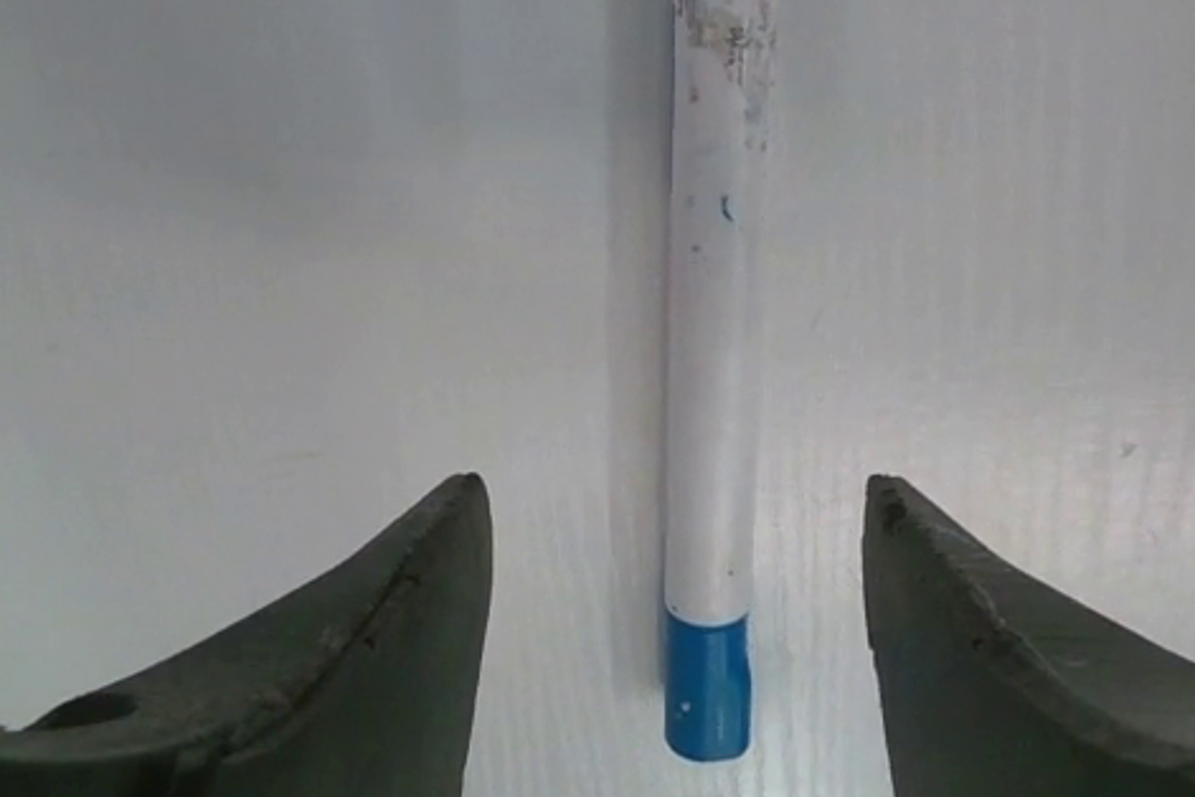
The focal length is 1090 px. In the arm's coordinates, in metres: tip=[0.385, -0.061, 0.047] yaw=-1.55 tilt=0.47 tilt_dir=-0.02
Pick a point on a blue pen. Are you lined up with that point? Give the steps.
Blue pen: at (709, 389)
Where the gripper would land: (674, 392)
Error right in the image ≈ 0.006 m
Error up in the image ≈ 0.001 m
Image right, in the arm's axes = (cos(yaw), sin(yaw)) = (cos(-1.55), sin(-1.55)) = (0.021, -1.000)
Image up, in the arm's axes = (-sin(yaw), cos(yaw)) = (1.000, 0.021)
Move = error right × image right + error up × image up = 0.006 × (0.021, -1.000) + 0.001 × (1.000, 0.021) = (0.001, -0.006) m
Target = tip + move = (0.385, -0.061) + (0.001, -0.006) = (0.386, -0.067) m
Distance to move = √(0.001² + (-0.006)²) = 0.006 m
Lined up (within 0.02 m)? 0.006 < 0.02, so yes
